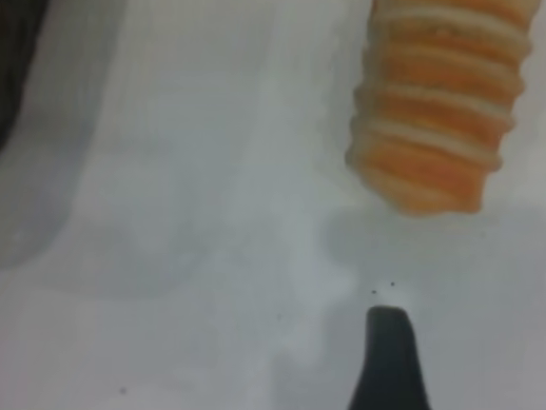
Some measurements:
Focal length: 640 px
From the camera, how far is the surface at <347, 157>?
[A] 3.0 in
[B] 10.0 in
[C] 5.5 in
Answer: [B] 10.0 in
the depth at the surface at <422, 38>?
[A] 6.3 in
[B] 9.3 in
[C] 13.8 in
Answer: [B] 9.3 in
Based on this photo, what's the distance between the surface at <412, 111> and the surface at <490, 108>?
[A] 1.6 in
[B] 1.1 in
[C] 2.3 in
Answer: [B] 1.1 in
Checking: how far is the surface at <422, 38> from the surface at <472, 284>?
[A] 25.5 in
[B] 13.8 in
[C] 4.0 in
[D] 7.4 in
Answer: [C] 4.0 in
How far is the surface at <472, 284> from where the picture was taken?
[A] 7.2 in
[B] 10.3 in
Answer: [B] 10.3 in
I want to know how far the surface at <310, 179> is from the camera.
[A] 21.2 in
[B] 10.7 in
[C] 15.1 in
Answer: [B] 10.7 in
